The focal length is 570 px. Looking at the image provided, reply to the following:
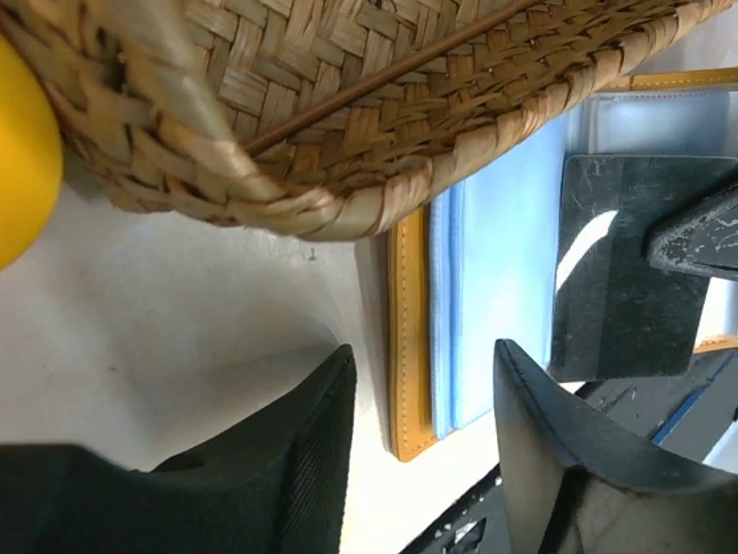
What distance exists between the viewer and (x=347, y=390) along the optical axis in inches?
4.89

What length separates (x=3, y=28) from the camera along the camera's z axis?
7.4cm

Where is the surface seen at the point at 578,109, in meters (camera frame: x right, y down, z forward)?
(0.066, -0.053, 0.174)

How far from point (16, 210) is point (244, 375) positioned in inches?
2.78

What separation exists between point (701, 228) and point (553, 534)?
13.8cm

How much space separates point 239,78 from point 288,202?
0.212ft

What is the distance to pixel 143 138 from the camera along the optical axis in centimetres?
7.0

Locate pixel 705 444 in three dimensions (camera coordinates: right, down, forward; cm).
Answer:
(19.6, 9.8, 31.4)

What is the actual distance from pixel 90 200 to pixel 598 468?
9.8 centimetres

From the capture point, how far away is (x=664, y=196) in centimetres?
17.8

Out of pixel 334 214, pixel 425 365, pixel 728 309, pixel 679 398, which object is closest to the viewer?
pixel 334 214

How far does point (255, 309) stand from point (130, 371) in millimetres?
29

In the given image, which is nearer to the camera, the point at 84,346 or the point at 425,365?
the point at 84,346

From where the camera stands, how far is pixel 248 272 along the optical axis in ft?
0.436

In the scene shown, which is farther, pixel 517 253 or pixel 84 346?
pixel 517 253

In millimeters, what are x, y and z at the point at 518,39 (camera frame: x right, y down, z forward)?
(37, -59, 140)

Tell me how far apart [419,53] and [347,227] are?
0.085 meters

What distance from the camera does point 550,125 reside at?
0.166 metres

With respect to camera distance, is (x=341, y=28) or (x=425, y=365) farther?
(x=425, y=365)

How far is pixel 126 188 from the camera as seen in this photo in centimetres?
9.0

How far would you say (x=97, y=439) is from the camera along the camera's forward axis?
12.2cm

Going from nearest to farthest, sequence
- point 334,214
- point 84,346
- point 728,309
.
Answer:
point 334,214
point 84,346
point 728,309

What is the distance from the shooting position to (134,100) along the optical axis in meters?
0.065
